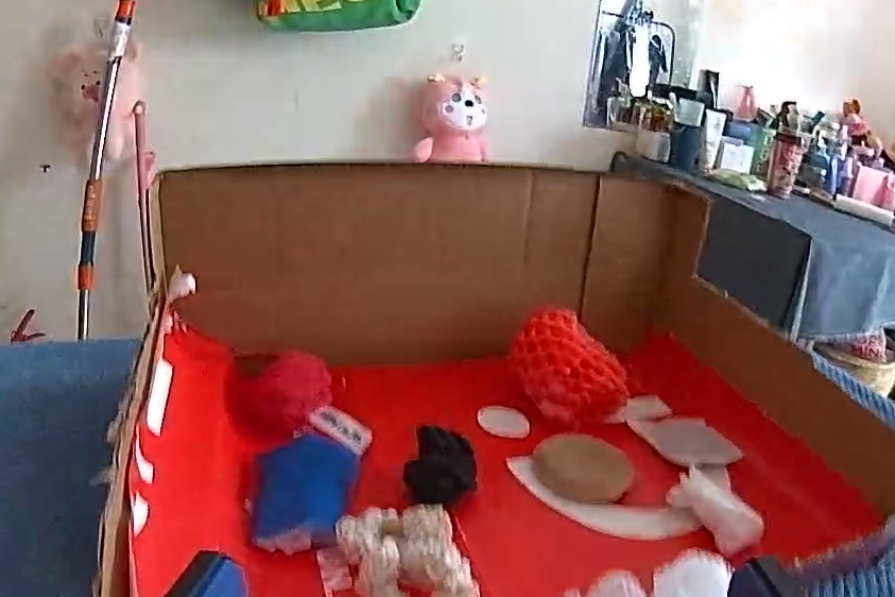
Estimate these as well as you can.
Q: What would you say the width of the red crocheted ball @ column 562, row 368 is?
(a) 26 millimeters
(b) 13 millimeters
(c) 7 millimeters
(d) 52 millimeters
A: (d)
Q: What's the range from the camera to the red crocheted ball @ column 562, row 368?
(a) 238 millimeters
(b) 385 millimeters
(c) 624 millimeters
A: (b)
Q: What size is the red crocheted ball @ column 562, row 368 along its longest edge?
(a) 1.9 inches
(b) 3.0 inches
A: (b)
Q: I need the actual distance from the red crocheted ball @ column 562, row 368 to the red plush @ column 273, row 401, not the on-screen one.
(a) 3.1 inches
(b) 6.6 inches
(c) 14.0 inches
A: (b)
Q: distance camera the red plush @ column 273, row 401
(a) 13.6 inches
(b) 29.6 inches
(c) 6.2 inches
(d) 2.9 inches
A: (a)
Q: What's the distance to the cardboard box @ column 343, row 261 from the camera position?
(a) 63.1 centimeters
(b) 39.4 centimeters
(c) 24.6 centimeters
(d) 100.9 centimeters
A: (b)
